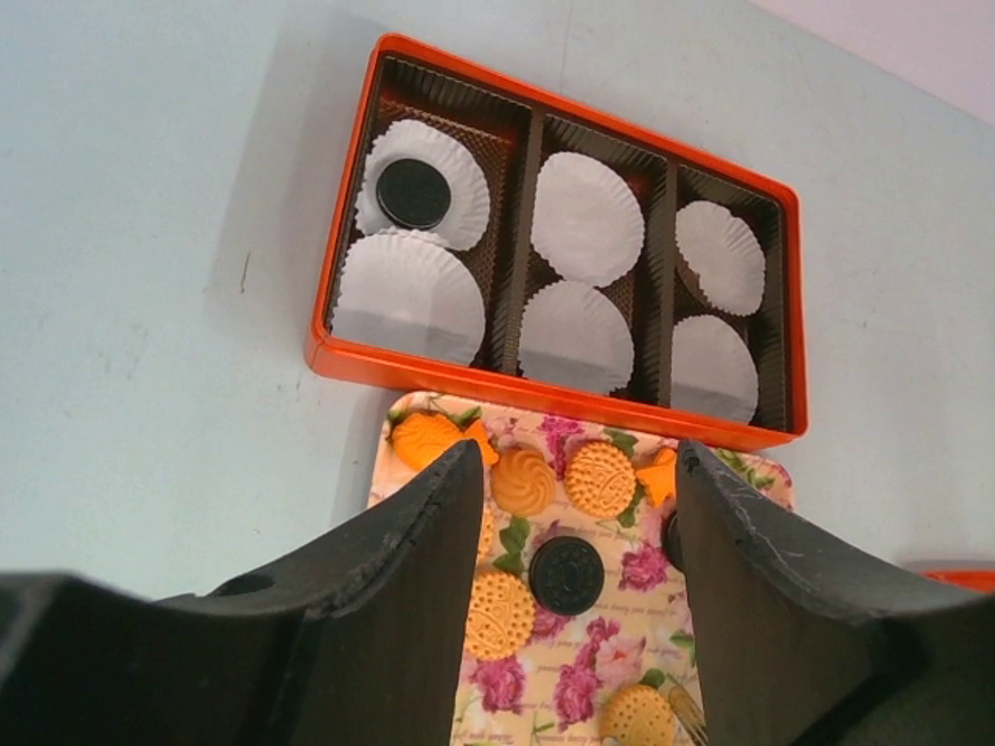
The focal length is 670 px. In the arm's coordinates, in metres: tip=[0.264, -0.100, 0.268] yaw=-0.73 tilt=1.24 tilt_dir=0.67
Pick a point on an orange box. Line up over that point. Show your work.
Orange box: pixel (515, 123)
Spot straight below the gripper: (375, 538)
Error right in the image ≈ 0.060 m
Error up in the image ≈ 0.270 m
Image right, in the arm's axes = (cos(yaw), sin(yaw)) = (cos(-0.73), sin(-0.73)) = (0.745, -0.667)
Image up, in the arm's axes = (-sin(yaw), cos(yaw)) = (0.667, 0.745)
Move = error right × image right + error up × image up = 0.060 × (0.745, -0.667) + 0.270 × (0.667, 0.745) = (0.225, 0.161) m
Target = tip + move = (0.264, -0.100) + (0.225, 0.161) = (0.489, 0.061) m
Length of the move = √(0.225² + 0.161²) = 0.277 m
Lined up already (within 0.02 m)? 0.277 ≥ 0.02, so no
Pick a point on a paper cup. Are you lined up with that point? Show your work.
Paper cup: pixel (588, 224)
Spot straight below the gripper: (375, 538)
Error right in the image ≈ 0.121 m
Error up in the image ≈ 0.216 m
Image right, in the arm's axes = (cos(yaw), sin(yaw)) = (cos(-0.73), sin(-0.73)) = (0.745, -0.667)
Image up, in the arm's axes = (-sin(yaw), cos(yaw)) = (0.667, 0.745)
Move = error right × image right + error up × image up = 0.121 × (0.745, -0.667) + 0.216 × (0.667, 0.745) = (0.234, 0.080) m
Target = tip + move = (0.264, -0.100) + (0.234, 0.080) = (0.498, -0.020) m
Length of the move = √(0.234² + 0.080²) = 0.247 m
Lined up (within 0.02 m)? 0.247 ≥ 0.02, so no
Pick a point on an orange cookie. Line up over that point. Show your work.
Orange cookie: pixel (597, 477)
Spot straight below the gripper: (375, 538)
Error right in the image ≈ 0.130 m
Error up in the image ≈ 0.040 m
Image right, in the arm's axes = (cos(yaw), sin(yaw)) = (cos(-0.73), sin(-0.73)) = (0.745, -0.667)
Image up, in the arm's axes = (-sin(yaw), cos(yaw)) = (0.667, 0.745)
Move = error right × image right + error up × image up = 0.130 × (0.745, -0.667) + 0.040 × (0.667, 0.745) = (0.124, -0.057) m
Target = tip + move = (0.264, -0.100) + (0.124, -0.057) = (0.388, -0.157) m
Length of the move = √(0.124² + (-0.057)²) = 0.136 m
Lined up already (within 0.02 m)? 0.136 ≥ 0.02, so no
